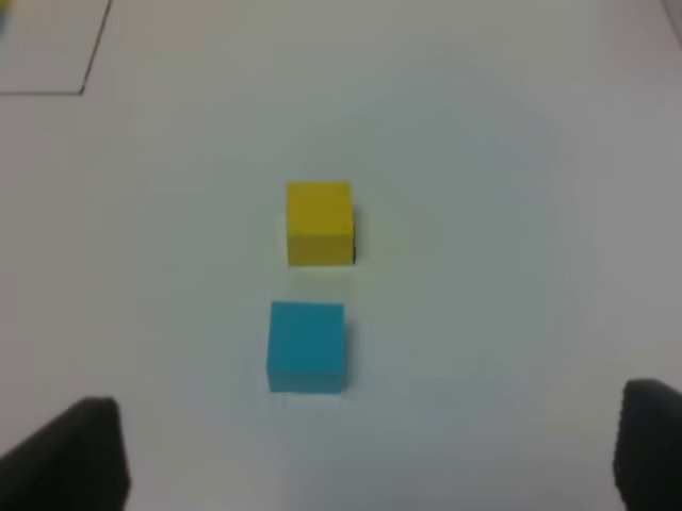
**Question:** Estimate the true distance between the point at <478, 430> and the point at <593, 139>. Roughly is fine.
**Answer:** 0.25 m

**Question:** Tell which is farther away: the point at <374, 326> or the point at <303, 114>.
**Answer:** the point at <303, 114>

**Question:** Measure how far the point at <98, 138> and the point at <483, 412> are from each other. Roughly is fine.
**Answer:** 0.32 m

